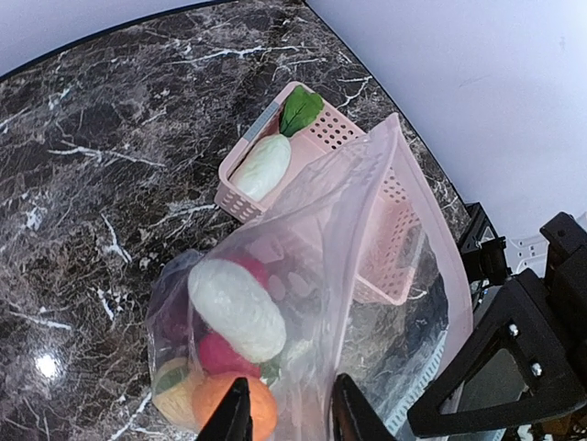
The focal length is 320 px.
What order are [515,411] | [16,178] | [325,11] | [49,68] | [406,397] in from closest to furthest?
1. [515,411]
2. [16,178]
3. [49,68]
4. [406,397]
5. [325,11]

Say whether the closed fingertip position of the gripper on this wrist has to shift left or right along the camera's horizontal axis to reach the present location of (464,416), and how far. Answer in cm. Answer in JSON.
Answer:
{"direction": "right", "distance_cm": 7.3}

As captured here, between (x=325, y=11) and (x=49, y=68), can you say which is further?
(x=325, y=11)

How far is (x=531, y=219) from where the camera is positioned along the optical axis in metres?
0.62

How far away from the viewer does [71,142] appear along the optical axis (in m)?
0.35

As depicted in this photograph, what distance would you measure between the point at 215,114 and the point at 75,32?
300mm

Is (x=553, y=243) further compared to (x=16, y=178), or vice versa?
(x=16, y=178)

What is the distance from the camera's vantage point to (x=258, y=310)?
0.717ft

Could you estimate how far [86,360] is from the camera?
0.29m

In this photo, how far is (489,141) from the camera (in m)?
0.61

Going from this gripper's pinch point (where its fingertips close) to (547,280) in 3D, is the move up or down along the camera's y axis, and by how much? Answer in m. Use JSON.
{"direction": "up", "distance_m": 0.029}

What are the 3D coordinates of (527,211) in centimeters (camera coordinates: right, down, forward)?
(60.1, -2.6, 62.1)

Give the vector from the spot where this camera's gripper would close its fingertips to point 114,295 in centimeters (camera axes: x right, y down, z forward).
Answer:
(-20.5, 3.2, 23.5)

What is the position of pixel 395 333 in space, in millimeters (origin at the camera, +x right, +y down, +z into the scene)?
(181, 184, 476)

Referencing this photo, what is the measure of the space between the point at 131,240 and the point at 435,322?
1.710 feet

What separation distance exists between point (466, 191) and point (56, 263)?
2.825 feet

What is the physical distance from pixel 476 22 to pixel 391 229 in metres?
0.47

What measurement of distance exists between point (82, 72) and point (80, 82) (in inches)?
0.83

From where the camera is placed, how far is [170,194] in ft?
1.28

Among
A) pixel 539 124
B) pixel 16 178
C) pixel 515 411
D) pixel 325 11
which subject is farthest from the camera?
pixel 325 11

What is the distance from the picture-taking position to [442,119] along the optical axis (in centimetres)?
66.1

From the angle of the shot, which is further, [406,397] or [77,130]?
[406,397]

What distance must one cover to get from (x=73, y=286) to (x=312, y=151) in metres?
0.40

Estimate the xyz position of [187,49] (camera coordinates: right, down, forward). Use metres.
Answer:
(-0.168, -0.296, 0.466)

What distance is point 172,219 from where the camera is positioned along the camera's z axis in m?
0.39

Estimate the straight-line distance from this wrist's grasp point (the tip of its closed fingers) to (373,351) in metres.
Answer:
0.41

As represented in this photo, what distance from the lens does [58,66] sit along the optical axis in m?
0.36
